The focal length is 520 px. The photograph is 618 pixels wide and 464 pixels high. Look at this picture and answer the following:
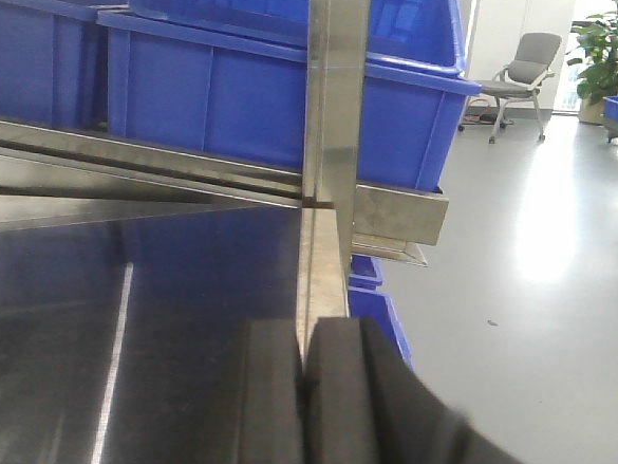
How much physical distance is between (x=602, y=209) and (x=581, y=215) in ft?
0.637

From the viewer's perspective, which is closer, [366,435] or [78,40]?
[366,435]

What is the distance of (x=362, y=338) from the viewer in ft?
0.355

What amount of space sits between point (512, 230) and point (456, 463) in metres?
2.741

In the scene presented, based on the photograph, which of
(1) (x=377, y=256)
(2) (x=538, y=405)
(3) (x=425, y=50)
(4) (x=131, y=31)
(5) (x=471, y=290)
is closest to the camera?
(4) (x=131, y=31)

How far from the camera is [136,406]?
0.300 meters

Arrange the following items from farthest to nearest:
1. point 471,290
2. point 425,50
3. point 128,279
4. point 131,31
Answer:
point 471,290 > point 425,50 > point 131,31 > point 128,279

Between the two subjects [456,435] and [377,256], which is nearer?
[456,435]

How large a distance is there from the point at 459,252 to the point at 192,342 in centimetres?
216.4

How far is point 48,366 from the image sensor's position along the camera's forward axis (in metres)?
0.329

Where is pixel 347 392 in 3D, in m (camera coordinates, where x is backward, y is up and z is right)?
(-0.094, -0.028, 0.007)

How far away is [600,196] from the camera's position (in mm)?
3154

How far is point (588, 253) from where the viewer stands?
241.6 centimetres

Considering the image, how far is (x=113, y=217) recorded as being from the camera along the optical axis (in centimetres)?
55.3

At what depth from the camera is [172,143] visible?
66.7cm

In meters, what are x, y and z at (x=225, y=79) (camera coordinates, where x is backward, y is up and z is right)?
(-0.622, 0.184, -0.101)

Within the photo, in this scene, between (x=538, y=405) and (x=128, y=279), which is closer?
(x=128, y=279)

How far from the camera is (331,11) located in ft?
1.691

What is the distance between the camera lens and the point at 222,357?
344mm

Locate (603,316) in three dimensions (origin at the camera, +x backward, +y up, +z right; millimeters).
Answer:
(-1924, -304, 1063)

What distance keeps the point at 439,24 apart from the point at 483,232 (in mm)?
2006

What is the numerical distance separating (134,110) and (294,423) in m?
0.634

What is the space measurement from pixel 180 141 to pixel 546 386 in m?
1.382
